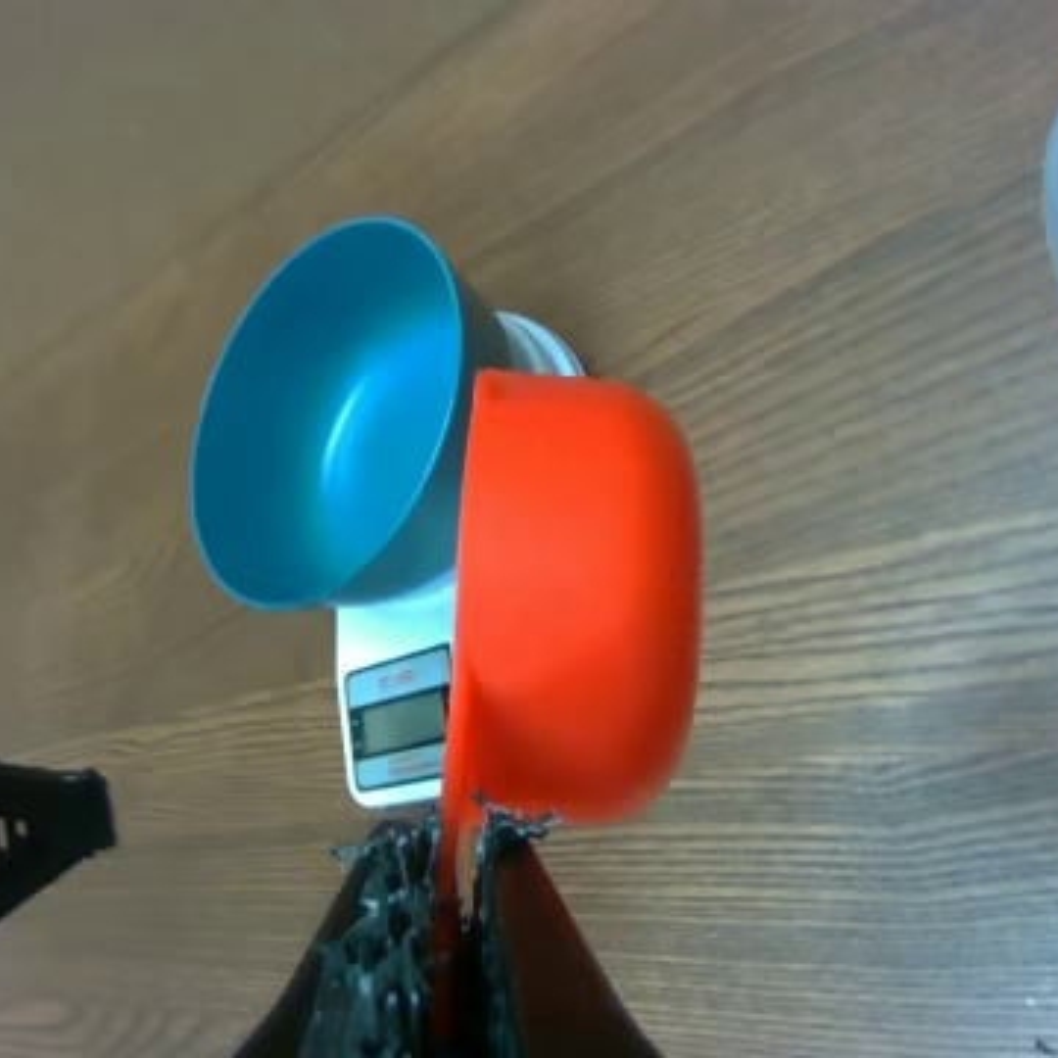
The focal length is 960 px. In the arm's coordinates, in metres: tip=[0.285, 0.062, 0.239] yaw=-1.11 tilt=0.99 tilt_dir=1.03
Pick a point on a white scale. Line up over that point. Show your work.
White scale: at (395, 633)
Spot straight below the gripper: (1014, 877)
Gap right in the image: about -0.233 m
Gap up in the image: about 0.104 m
Image right, in the arm's axes = (cos(yaw), sin(yaw)) = (cos(-1.11), sin(-1.11)) = (0.445, -0.896)
Image up, in the arm's axes = (-sin(yaw), cos(yaw)) = (0.896, 0.445)
Move = gap right * image right + gap up * image up = -0.233 * (0.445, -0.896) + 0.104 * (0.896, 0.445) = (-0.011, 0.255) m
New position = tip + move = (0.285, 0.062) + (-0.011, 0.255) = (0.274, 0.317) m
Distance to move = sqrt((-0.011)^2 + 0.255^2) = 0.255 m
Lined up already (within 0.02 m)? 0.255 >= 0.02, so no
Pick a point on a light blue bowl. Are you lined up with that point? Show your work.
Light blue bowl: at (368, 333)
Spot straight below the gripper: (1014, 877)
Gap right in the image: about -0.226 m
Gap up in the image: about 0.242 m
Image right, in the arm's axes = (cos(yaw), sin(yaw)) = (cos(-1.11), sin(-1.11)) = (0.445, -0.896)
Image up, in the arm's axes = (-sin(yaw), cos(yaw)) = (0.896, 0.445)
Move = gap right * image right + gap up * image up = -0.226 * (0.445, -0.896) + 0.242 * (0.896, 0.445) = (0.116, 0.310) m
New position = tip + move = (0.285, 0.062) + (0.116, 0.310) = (0.401, 0.372) m
Distance to move = sqrt(0.116^2 + 0.310^2) = 0.331 m
Lined up (within 0.02 m)? 0.331 >= 0.02, so no
